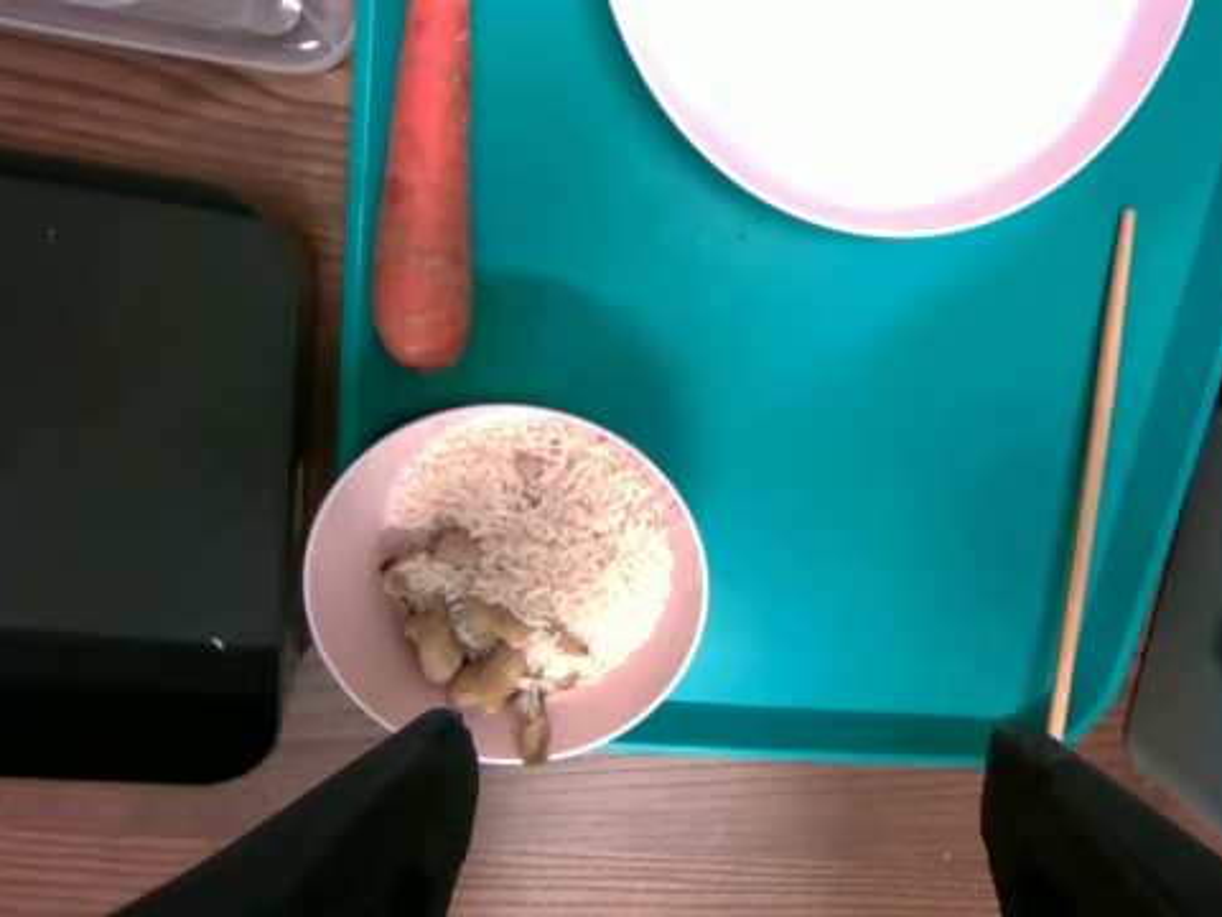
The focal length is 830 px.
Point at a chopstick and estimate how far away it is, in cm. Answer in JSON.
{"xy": [1101, 419], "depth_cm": 30.5}
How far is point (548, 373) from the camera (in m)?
0.280
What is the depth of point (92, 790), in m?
0.301
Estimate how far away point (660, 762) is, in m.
0.334
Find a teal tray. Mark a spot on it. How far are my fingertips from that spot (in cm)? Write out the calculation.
Where the fingertips would meet: at (724, 754), depth ~ 9.5 cm
Teal tray: at (841, 378), depth ~ 29.5 cm
Ahead = object depth - fingertip depth = 29.5 - 9.5 = 20.0 cm
Right of the fingertips ~ 4.0 cm
Down from the fingertips ~ -6.3 cm
Straight-line distance = sqrt(ahead**2 + right**2 + down**2) = sqrt(20.0**2 + 4.0**2 + (-6.3)**2) = 21.3 cm
